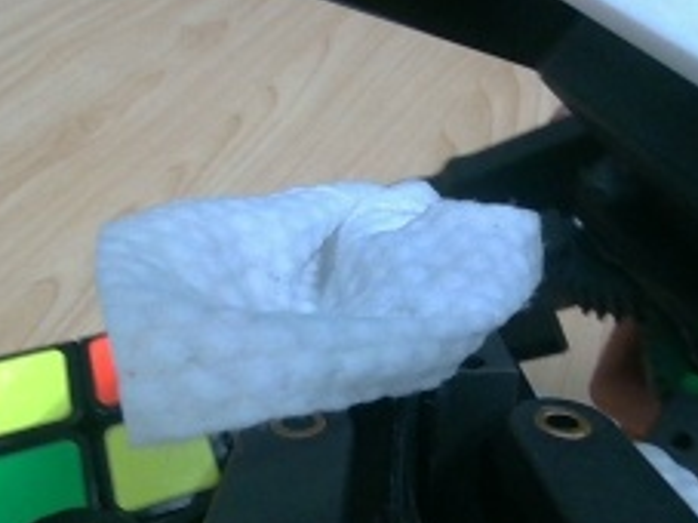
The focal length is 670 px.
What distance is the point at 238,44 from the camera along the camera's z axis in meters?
0.396

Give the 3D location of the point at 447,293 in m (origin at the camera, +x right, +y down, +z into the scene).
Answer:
(0.012, 0.004, 0.083)

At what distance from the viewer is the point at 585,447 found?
68 mm

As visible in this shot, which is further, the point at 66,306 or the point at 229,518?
the point at 66,306

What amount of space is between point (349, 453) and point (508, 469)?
0.67 inches

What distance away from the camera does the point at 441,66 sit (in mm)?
401

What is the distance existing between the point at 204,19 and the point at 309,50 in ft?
0.229

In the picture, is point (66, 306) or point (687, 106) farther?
point (66, 306)

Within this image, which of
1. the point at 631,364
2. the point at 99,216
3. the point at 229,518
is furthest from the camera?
the point at 99,216

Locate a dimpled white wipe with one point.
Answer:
[318,303]

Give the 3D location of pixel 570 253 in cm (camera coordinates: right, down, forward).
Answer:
(4.3, -0.1, 13.2)

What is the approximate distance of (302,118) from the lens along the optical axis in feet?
1.160

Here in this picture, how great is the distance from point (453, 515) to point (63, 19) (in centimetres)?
40.7

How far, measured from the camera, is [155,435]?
73 mm

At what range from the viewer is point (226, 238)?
0.093 meters

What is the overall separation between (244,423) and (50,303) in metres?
0.210

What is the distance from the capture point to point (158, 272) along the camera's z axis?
0.280 feet

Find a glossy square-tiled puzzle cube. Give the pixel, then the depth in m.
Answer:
(59, 441), 0.097 m

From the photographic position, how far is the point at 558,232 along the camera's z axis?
133 mm
